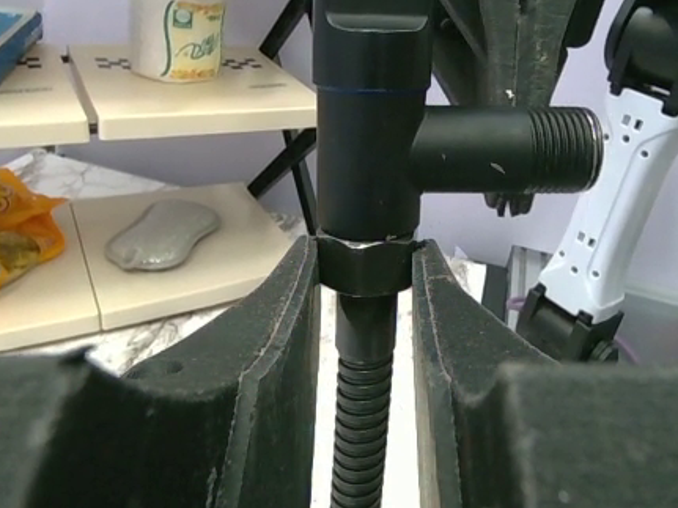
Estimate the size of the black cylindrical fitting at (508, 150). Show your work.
Actual size ≈ 4.2 cm
Endpoints: (412, 150), (603, 150)
Apparent size = 603 - 412 = 191 px
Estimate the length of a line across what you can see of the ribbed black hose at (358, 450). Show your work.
Actual size ≈ 1.2 cm
Endpoints: (335, 449), (385, 452)
Apparent size = √((385 - 335)² + (452 - 449)²) = 50 px
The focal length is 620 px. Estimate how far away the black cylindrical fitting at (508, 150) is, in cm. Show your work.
Depth = focal length × actual size / apparent size = 620 × 4.2 / 191 = 13.6 cm
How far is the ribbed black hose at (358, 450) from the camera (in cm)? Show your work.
Depth = focal length × actual size / apparent size = 620 × 1.2 / 50 = 14.9 cm
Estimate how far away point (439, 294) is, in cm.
10.8
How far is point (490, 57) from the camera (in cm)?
15.8
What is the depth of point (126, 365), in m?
0.588
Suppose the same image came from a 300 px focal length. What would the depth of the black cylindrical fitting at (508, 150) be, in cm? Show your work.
Depth = focal length × actual size / apparent size = 300 × 4.2 / 191 = 6.6 cm
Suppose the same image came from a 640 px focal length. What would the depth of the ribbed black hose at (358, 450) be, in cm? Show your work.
Depth = focal length × actual size / apparent size = 640 × 1.2 / 50 = 15.4 cm
